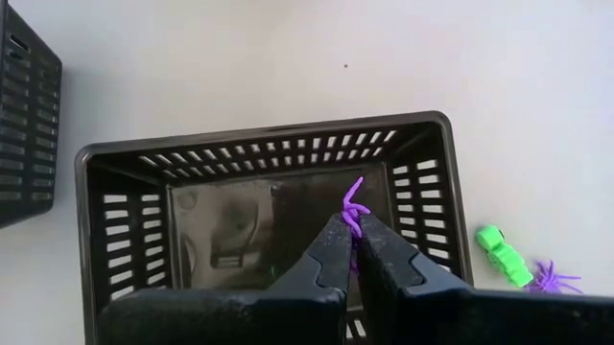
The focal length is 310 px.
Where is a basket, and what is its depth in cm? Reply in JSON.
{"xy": [207, 206], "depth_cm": 18.1}
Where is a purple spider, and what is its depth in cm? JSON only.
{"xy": [547, 283], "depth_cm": 19.5}
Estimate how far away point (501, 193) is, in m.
0.198
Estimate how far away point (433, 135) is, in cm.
14.3
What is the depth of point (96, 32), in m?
0.185
